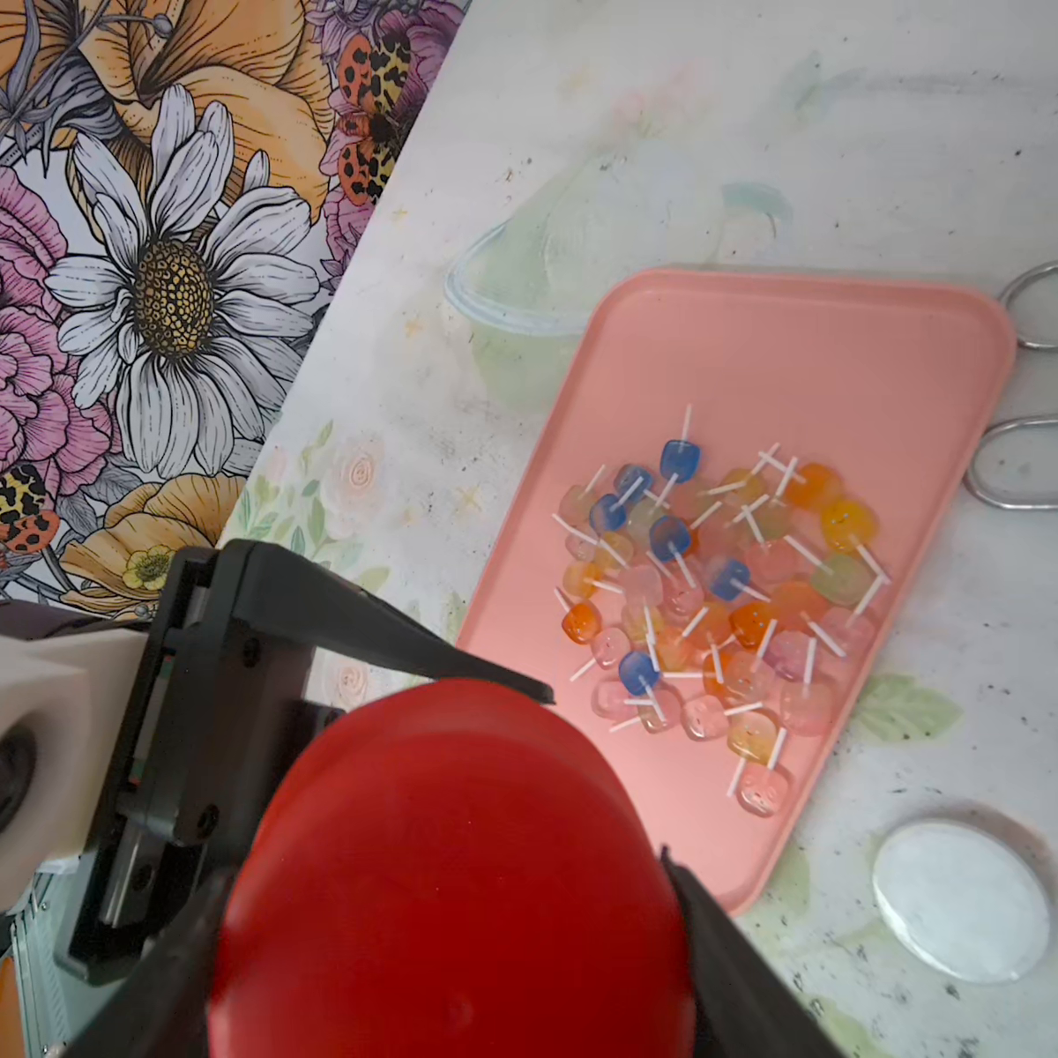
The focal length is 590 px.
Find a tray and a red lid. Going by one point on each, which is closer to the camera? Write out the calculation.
Tray: at (769, 349), depth ≈ 33.2 cm
Red lid: at (448, 870), depth ≈ 7.8 cm
Compare the depths: 7.8 < 33.2
Closer: red lid
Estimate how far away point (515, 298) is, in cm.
47.2
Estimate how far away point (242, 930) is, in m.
0.079
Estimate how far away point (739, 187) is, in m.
0.370
